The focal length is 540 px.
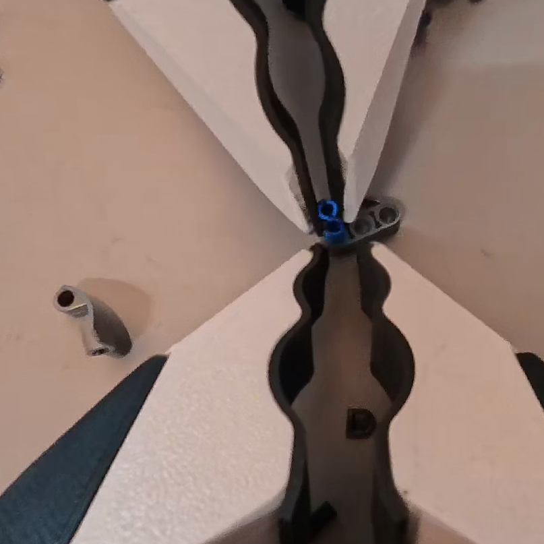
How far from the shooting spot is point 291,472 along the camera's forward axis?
2.84 inches

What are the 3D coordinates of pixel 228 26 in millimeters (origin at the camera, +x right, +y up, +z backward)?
(-7, 46, -108)

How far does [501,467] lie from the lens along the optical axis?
0.227 ft

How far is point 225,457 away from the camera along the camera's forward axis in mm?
76

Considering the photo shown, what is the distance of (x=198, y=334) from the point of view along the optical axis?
10.2cm

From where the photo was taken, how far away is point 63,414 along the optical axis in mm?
159

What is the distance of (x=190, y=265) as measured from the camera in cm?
16.7

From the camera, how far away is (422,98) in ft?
0.560

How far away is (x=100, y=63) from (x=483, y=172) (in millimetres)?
131

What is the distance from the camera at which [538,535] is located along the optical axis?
0.060 metres

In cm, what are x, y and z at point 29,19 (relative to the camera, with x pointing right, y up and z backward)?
(-8.0, 8.5, -20.5)

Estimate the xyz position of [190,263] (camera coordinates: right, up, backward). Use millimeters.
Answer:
(-23, 2, -167)

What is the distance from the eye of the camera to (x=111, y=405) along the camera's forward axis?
87mm
